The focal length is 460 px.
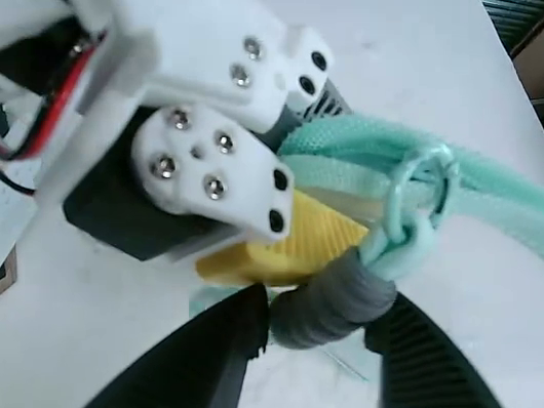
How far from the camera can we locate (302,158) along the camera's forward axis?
0.429ft

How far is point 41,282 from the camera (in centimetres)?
26.4

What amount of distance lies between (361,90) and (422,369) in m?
0.341

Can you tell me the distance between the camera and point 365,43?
0.428 m

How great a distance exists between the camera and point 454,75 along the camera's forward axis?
0.458 m

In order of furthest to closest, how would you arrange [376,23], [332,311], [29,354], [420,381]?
[376,23]
[29,354]
[332,311]
[420,381]

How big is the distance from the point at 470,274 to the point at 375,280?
0.951 feet

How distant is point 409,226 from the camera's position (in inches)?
4.24

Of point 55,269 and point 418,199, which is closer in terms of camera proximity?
point 418,199

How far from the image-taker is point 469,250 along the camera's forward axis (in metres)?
0.375

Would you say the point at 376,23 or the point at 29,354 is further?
the point at 376,23

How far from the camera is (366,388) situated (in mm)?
296

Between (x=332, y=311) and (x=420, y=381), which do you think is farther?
(x=332, y=311)

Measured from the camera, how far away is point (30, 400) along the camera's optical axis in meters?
0.240

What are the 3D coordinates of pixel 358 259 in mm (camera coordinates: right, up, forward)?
(21, -14, 113)

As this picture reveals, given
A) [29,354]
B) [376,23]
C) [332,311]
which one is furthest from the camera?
[376,23]

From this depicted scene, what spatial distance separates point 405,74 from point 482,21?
18.2 centimetres

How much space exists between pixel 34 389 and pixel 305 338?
18.7cm

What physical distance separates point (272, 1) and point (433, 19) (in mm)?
182

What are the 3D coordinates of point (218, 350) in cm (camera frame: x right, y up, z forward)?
(-1.2, -3.3, 10.3)

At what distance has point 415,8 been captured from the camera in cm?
47.8

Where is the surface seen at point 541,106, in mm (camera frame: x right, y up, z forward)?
(722, 263, 1219)

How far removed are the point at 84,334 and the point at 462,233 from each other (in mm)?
294
